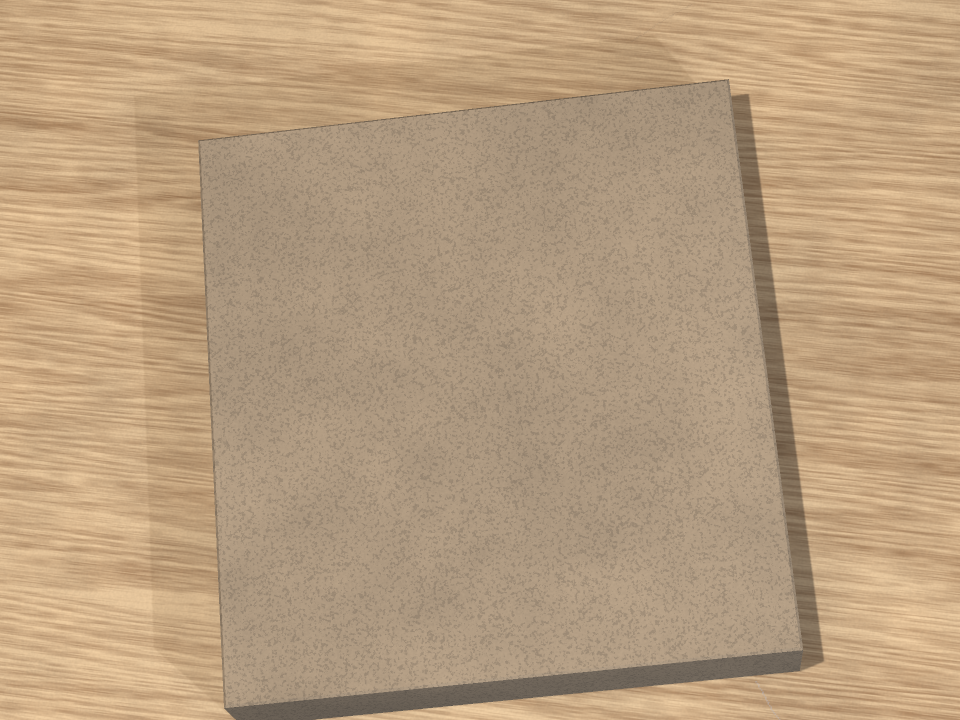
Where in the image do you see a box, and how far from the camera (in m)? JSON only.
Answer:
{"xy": [490, 408], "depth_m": 0.736}

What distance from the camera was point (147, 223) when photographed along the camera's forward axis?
2.635ft

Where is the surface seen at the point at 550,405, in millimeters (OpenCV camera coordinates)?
(22, 14, 734)

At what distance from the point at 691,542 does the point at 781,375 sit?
77 mm

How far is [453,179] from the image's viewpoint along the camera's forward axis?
0.763 metres

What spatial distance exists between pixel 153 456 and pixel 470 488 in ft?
0.376

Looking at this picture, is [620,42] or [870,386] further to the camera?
[620,42]

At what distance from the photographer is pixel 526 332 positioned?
0.743 meters

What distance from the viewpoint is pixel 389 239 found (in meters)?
0.758

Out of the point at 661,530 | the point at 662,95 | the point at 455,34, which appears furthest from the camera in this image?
the point at 455,34

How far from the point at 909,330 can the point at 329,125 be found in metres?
0.200

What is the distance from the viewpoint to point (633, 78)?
2.638 feet

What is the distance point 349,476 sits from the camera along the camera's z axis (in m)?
0.733

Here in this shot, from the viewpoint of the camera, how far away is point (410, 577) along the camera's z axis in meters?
0.720

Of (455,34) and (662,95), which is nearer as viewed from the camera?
(662,95)

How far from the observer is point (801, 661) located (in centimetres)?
73.3

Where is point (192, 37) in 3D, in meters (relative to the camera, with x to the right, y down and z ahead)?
(-0.100, -0.113, 0.825)

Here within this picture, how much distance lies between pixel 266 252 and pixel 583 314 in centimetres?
10.5
